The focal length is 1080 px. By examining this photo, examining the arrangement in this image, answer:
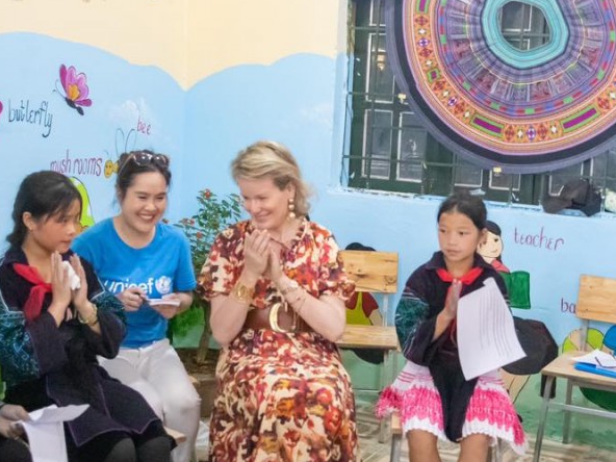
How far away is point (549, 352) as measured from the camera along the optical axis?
174 inches

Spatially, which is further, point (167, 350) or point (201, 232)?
point (201, 232)

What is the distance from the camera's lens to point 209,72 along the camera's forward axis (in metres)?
5.24

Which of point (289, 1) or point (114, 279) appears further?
point (289, 1)

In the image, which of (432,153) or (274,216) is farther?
(432,153)

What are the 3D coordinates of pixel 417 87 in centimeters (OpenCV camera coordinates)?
(51, -67, 501)

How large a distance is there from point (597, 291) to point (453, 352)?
1.29 meters

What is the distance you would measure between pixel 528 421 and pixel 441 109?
1468mm

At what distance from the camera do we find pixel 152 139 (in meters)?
5.07

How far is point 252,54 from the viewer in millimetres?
5147

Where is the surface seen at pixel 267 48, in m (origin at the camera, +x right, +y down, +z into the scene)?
(-0.19, -0.86, 5.12)

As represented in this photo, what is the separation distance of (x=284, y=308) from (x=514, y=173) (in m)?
1.95

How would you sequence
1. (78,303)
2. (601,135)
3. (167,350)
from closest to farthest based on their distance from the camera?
(78,303) < (167,350) < (601,135)

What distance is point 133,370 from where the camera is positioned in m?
3.45

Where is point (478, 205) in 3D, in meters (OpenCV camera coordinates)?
(0.54, -0.08, 3.41)

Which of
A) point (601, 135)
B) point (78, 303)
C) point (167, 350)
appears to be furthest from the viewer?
point (601, 135)

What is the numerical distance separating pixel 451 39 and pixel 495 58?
0.23 metres

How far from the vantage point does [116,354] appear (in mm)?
3099

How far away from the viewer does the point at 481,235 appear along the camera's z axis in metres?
3.45

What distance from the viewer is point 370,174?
5.23 metres

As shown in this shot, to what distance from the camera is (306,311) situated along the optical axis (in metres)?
3.27

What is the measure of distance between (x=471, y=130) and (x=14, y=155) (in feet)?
6.62

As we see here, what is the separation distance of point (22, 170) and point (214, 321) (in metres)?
1.36
